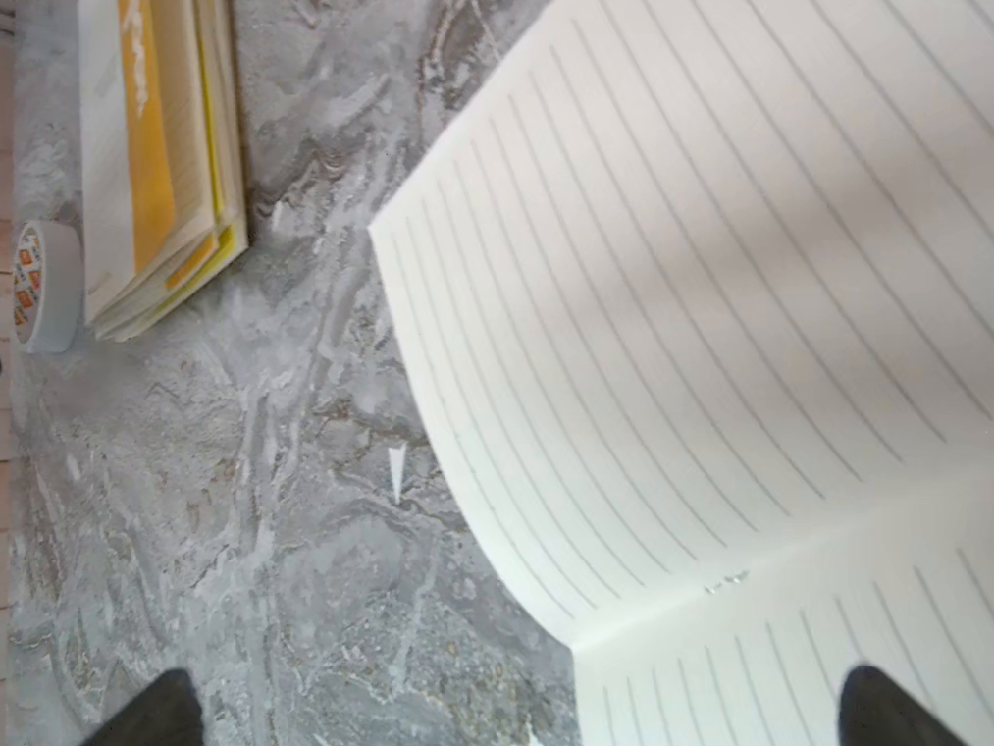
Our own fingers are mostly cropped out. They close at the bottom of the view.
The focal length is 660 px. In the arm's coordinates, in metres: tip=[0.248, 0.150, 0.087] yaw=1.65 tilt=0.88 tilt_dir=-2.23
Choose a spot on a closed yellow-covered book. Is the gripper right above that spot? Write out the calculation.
Closed yellow-covered book: pixel (161, 110)
Where the gripper would land: (754, 591)
Gap right in the picture ≈ -0.268 m
Gap up in the picture ≈ 0.165 m
Picture right, in the arm's axes = (cos(yaw), sin(yaw)) = (cos(1.65), sin(1.65)) = (-0.079, 0.997)
Picture up, in the arm's axes = (-sin(yaw), cos(yaw)) = (-0.997, -0.079)
Move = gap right × picture right + gap up × picture up = -0.268 × (-0.079, 0.997) + 0.165 × (-0.997, -0.079) = (-0.143, -0.280) m
Target = tip + move = (0.248, 0.150) + (-0.143, -0.280) = (0.105, -0.130) m
Distance to move = √((-0.143)² + (-0.280)²) = 0.314 m
Lined up (within 0.02 m)? 0.314 ≥ 0.02, so no
